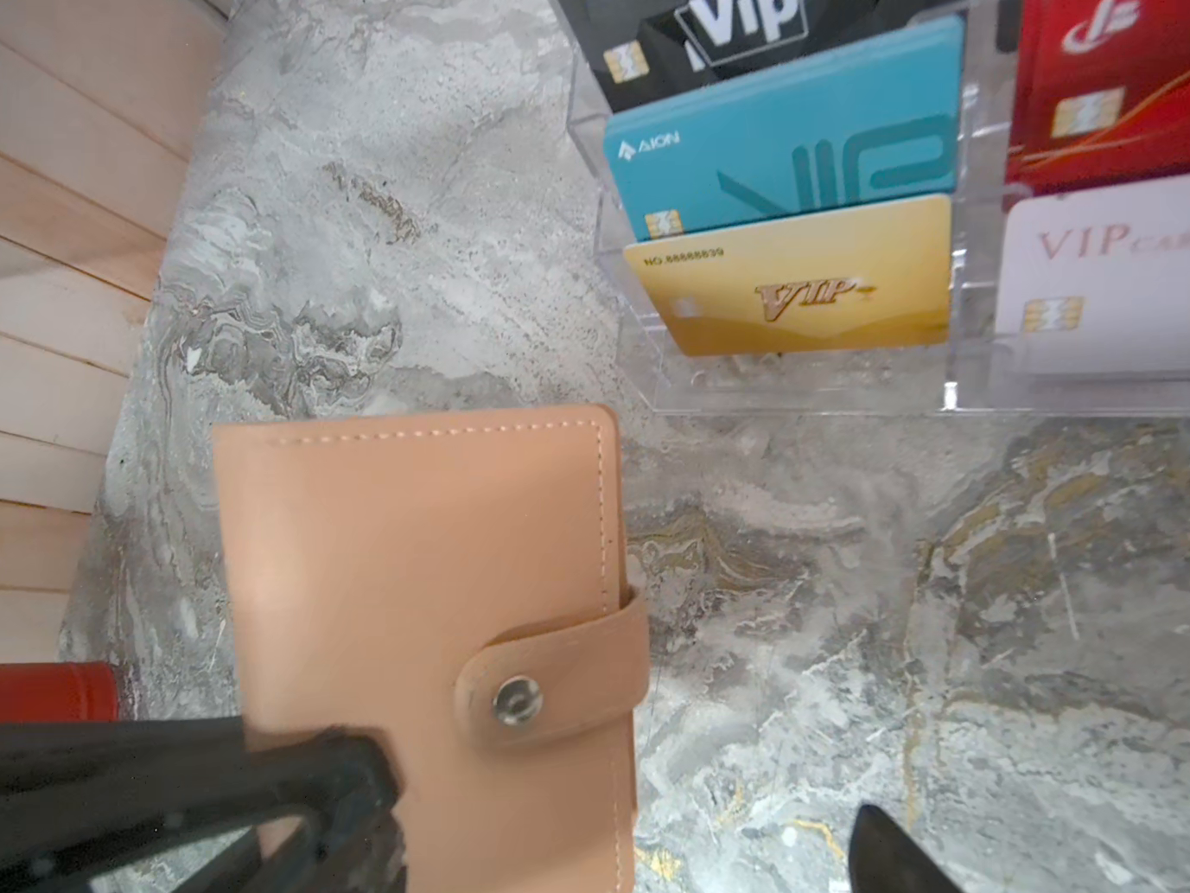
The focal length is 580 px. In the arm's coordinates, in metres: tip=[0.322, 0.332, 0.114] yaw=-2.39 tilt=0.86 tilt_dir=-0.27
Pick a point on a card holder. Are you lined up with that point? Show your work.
Card holder: pixel (416, 629)
Spot straight below the gripper: (785, 753)
Gap right in the picture ≈ -0.036 m
Gap up in the picture ≈ 0.033 m
Picture right, in the arm's axes = (cos(yaw), sin(yaw)) = (cos(-2.39), sin(-2.39)) = (-0.731, -0.683)
Picture up, in the arm's axes = (-sin(yaw), cos(yaw)) = (0.683, -0.731)
Move = gap right * picture right + gap up * picture up = -0.036 * (-0.731, -0.683) + 0.033 * (0.683, -0.731) = (0.049, 0.000) m
Goal = tip + move = (0.322, 0.332) + (0.049, 0.000) = (0.371, 0.332) m
Length of the move = sqrt(0.049^2 + 0.000^2) = 0.049 m
Lined up (within 0.02 m)? 0.049 >= 0.02, so no
